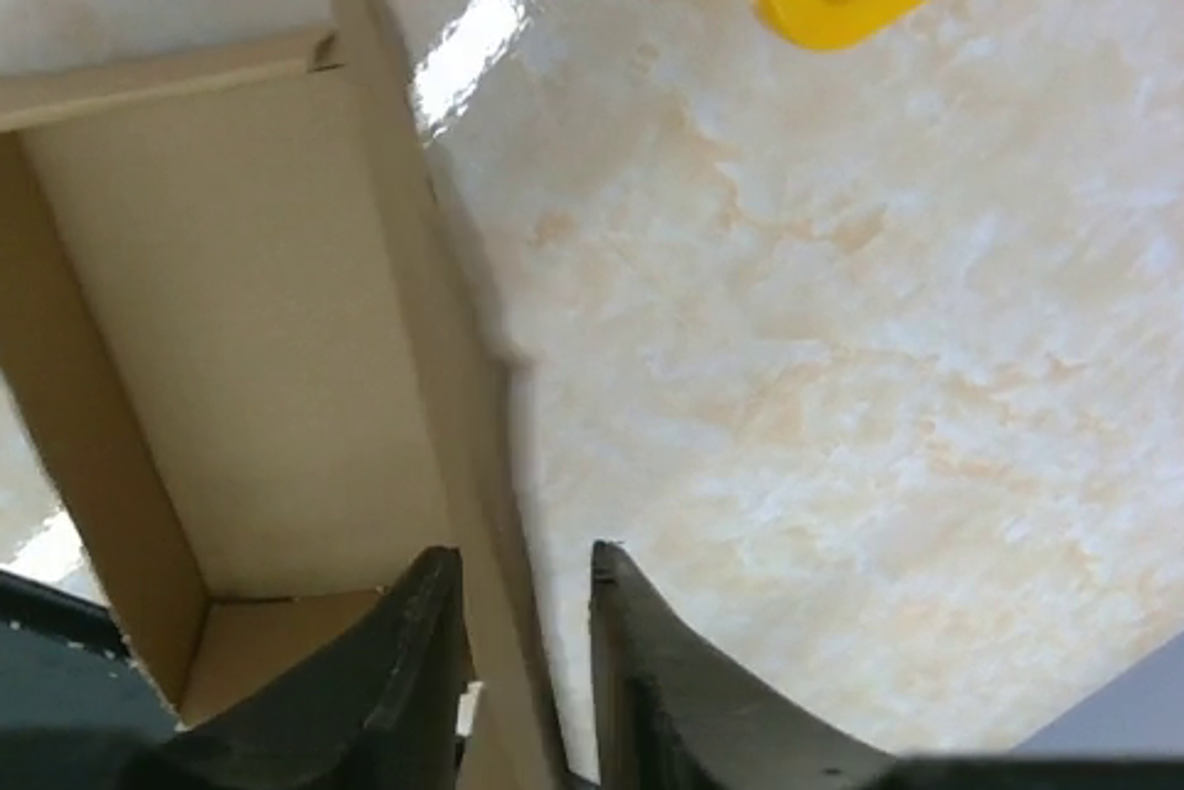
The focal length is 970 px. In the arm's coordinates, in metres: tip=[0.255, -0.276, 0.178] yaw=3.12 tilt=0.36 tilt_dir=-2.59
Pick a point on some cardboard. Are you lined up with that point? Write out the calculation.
Cardboard: pixel (225, 316)
Where the gripper would land: (352, 170)
Error right in the image ≈ -0.042 m
Error up in the image ≈ -0.041 m
Image right, in the arm's axes = (cos(yaw), sin(yaw)) = (cos(3.12), sin(3.12)) = (-1.000, 0.022)
Image up, in the arm's axes = (-sin(yaw), cos(yaw)) = (-0.022, -1.000)
Move = error right * image right + error up * image up = -0.042 * (-1.000, 0.022) + (-0.041) * (-0.022, -1.000) = (0.043, 0.040) m
Goal = tip + move = (0.255, -0.276) + (0.043, 0.040) = (0.298, -0.236) m
Length of the move = sqrt(0.043^2 + 0.040^2) = 0.059 m
Lined up (within 0.02 m)? 0.059 >= 0.02, so no
